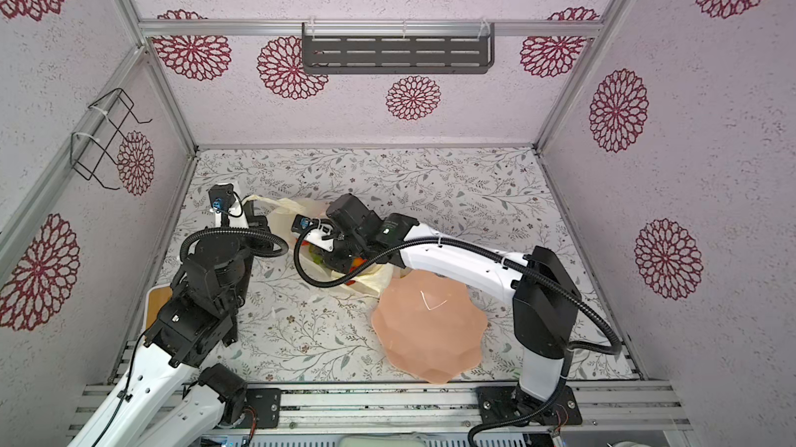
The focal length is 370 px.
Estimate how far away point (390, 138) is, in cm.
126.7
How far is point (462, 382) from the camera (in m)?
0.80
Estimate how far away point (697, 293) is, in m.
0.74
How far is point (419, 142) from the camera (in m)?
1.28
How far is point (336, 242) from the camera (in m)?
0.73
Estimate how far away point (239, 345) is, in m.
0.84
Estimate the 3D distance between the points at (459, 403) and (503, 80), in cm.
86.4
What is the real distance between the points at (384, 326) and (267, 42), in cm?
78.2
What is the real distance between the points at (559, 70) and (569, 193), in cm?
37.2
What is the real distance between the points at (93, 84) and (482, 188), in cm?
104.6
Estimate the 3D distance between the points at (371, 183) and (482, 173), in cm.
35.6
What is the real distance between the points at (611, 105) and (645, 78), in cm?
11.6
